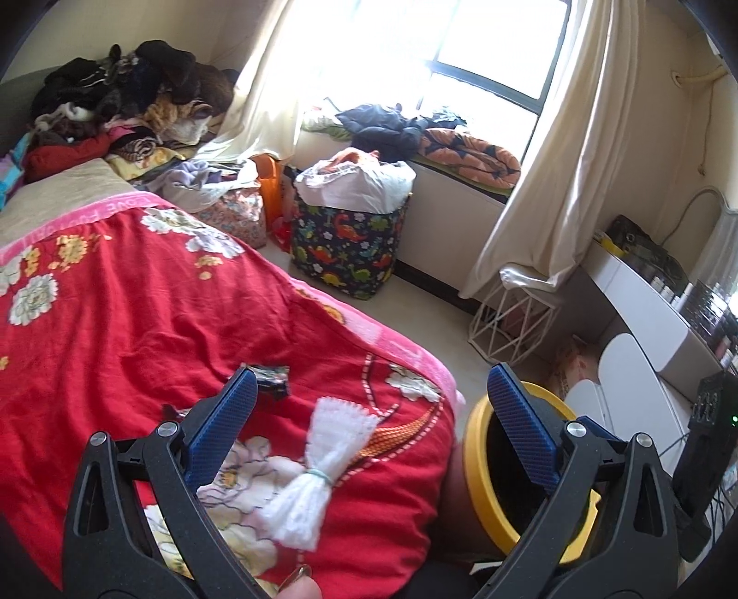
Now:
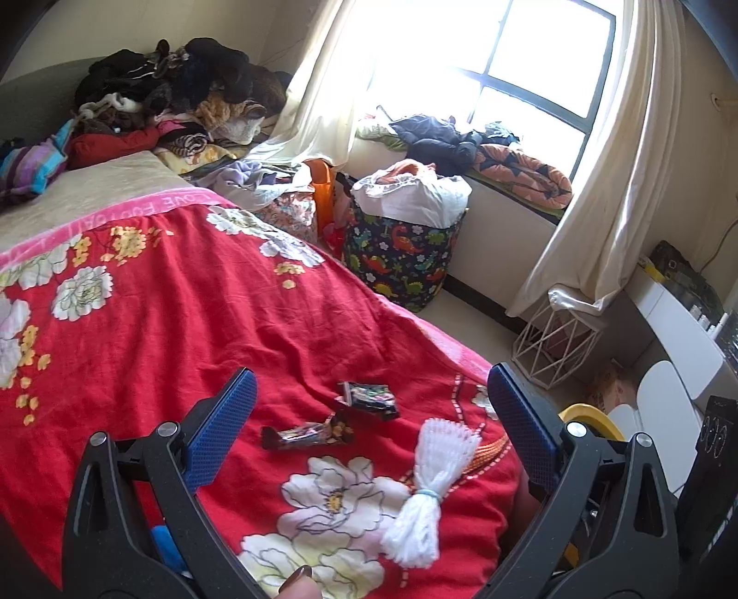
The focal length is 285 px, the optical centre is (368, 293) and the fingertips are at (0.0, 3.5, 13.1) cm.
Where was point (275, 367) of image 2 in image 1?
[185, 352]
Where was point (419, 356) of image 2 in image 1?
[325, 337]
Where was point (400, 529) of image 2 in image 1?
[275, 506]
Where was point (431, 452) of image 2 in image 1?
[321, 431]
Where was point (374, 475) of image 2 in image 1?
[270, 454]
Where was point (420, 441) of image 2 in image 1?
[312, 420]
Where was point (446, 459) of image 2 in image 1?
[337, 439]
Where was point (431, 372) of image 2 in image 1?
[340, 352]
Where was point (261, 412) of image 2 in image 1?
[166, 393]
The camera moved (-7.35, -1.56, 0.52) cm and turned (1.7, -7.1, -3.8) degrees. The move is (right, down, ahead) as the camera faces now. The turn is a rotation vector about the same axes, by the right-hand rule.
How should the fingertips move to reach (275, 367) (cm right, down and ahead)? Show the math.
In image 1: (185, 352)
Lens distortion: too large to triangulate
Depth ≈ 26.6 cm
Right of the camera ≈ -9.2 cm
Down from the camera ≈ 7.4 cm
Offset = (right, down, depth) - fingertips = (-9.2, 7.4, 26.6) - (0.0, 3.5, 13.1) = (-9.2, 3.9, 13.5) cm
Would the fingertips close on that exact spot? no
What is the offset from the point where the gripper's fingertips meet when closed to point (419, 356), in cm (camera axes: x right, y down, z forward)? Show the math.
In image 1: (325, 337)
Lens distortion: small
With the camera's turn undone = (325, 337) rotated by (-1.7, 7.1, 3.8) degrees = (357, 343)
Shift in x = 357 - 419 = -62 px
Pixels from centre = 357 - 368 = -11 px
Depth = (focal length · move right - pixels from centre · move ahead) / shift = (285 · (-7.35) - (-11) · 0.52) / (-62) = (-2094.75 - (-5.72)) / (-62) = -2089.03 / (-62) = 33.7 cm
Right of the camera ≈ 6.2 cm
Down from the camera ≈ 7.7 cm
Offset = (right, down, depth) - fingertips = (6.2, 7.7, 33.7) - (0.0, 3.5, 13.1) = (6.2, 4.2, 20.6) cm
Would the fingertips close on that exact spot? no
